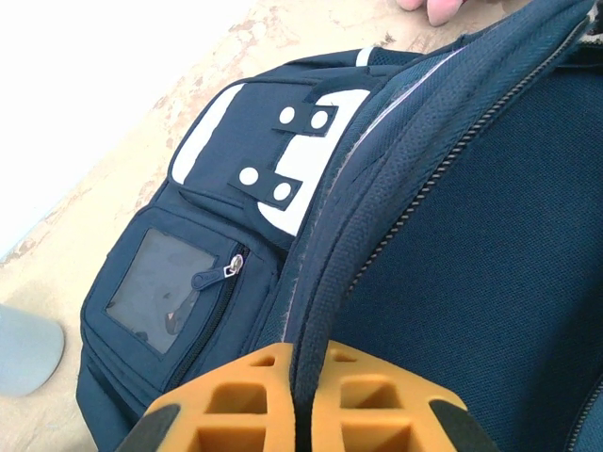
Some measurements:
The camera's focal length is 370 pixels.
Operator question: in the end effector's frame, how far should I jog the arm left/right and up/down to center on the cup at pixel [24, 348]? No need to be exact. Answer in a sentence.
Aligning the claw with the cup at pixel [24, 348] in the gripper frame takes 10 in to the left and 7 in down.
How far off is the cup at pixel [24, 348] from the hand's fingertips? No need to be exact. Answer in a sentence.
Measured at the fingertips, my distance to the cup at pixel [24, 348] is 14 in.
